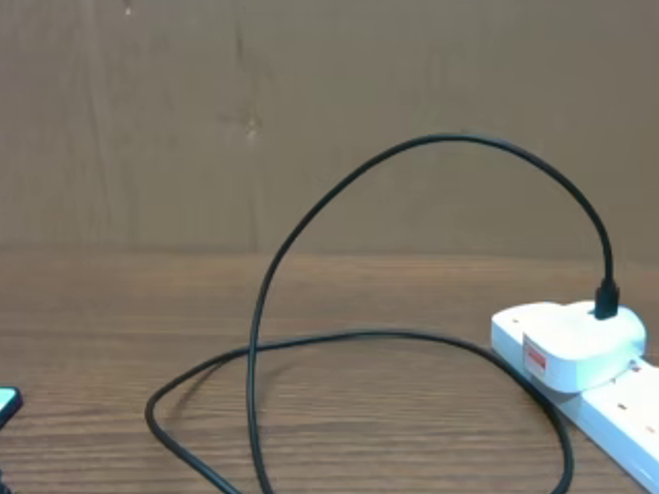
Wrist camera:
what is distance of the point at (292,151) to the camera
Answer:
Close to 62.4cm.
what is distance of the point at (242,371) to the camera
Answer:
Close to 46.7cm.
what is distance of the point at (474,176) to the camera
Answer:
Close to 60.3cm.
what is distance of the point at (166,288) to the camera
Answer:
Close to 59.5cm.
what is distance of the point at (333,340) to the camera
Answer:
Close to 49.9cm.
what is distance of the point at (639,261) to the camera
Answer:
Close to 59.7cm.
